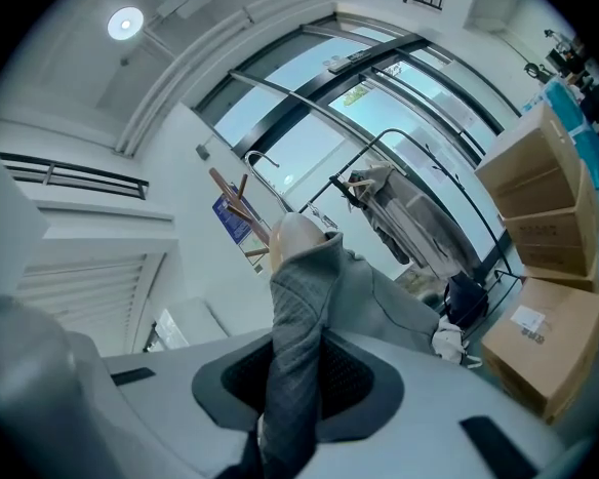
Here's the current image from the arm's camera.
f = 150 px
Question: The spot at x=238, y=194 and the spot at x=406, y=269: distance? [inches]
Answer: Around 52.5 inches

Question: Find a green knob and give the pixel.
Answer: Can't see any green knob

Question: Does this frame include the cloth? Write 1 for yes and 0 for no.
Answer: 1

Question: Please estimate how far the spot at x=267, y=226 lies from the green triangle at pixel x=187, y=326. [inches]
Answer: No green triangle visible

